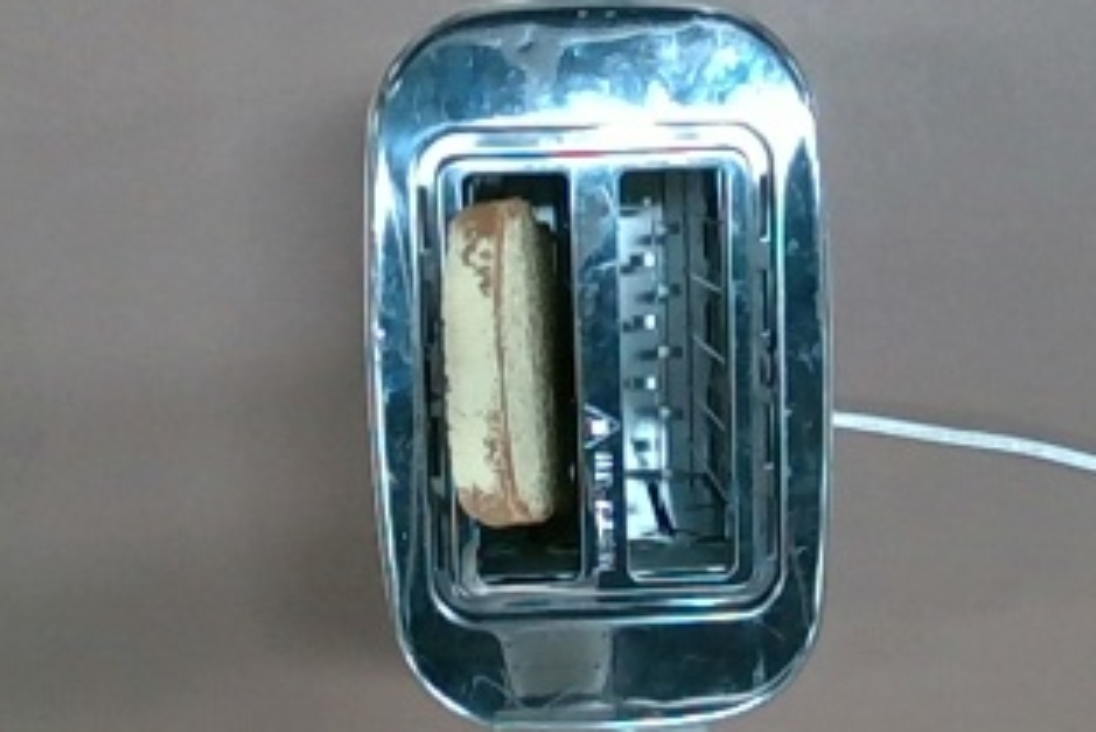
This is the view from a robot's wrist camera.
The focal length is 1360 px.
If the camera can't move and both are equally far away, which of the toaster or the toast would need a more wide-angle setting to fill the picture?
the toaster
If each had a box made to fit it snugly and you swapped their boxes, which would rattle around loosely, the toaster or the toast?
the toast
